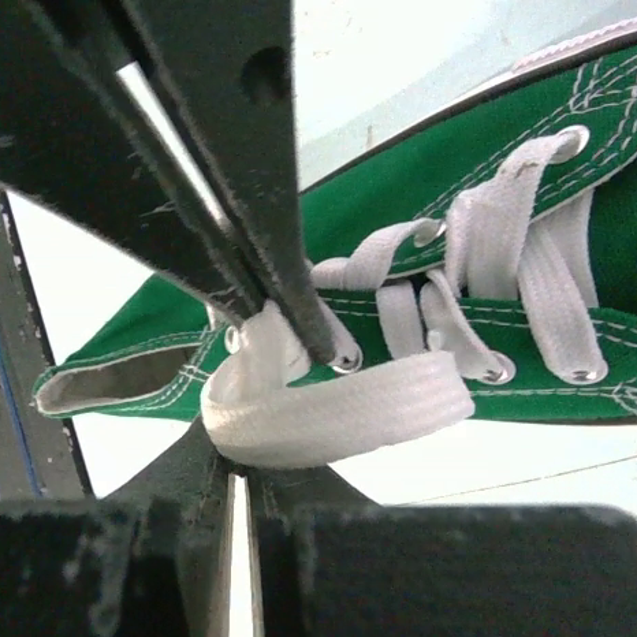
### Which direction, left or right, aligns the end effector with the shoe seen at (563,272)? Tell me briefly.
Confirmed: right.

